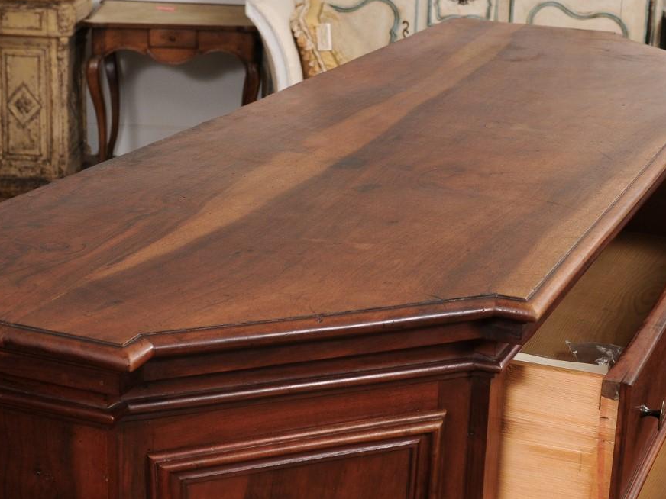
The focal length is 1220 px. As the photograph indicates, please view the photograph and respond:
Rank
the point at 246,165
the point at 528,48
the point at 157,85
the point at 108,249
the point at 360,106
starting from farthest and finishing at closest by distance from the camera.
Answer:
the point at 157,85 → the point at 528,48 → the point at 360,106 → the point at 246,165 → the point at 108,249

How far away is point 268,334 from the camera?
46.1 inches

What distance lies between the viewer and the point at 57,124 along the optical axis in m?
5.09

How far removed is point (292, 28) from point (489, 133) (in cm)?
261

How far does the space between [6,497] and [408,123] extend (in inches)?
40.3

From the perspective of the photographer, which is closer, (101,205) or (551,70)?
(101,205)

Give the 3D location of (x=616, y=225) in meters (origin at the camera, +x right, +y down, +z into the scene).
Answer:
(0.37, -0.03, 1.59)

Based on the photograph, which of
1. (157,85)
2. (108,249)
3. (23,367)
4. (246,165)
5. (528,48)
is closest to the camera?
(23,367)

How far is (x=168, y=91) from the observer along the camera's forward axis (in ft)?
18.9

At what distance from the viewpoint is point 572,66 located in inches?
99.5

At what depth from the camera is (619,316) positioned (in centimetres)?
217

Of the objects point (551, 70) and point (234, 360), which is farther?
point (551, 70)

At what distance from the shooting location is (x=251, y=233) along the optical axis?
1451 mm

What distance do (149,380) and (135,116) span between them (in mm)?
4750

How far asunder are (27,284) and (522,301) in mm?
509

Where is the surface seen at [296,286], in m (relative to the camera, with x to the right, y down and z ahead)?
(-0.04, 0.04, 1.29)

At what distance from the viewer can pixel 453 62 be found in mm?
2523

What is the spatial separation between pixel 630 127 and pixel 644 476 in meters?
0.64

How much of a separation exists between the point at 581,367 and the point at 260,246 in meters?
0.49

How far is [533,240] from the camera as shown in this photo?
1.47 m

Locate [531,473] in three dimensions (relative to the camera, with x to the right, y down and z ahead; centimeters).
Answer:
(23, 26, 143)

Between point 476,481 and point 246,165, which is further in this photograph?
point 246,165

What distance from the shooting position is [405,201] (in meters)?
1.61
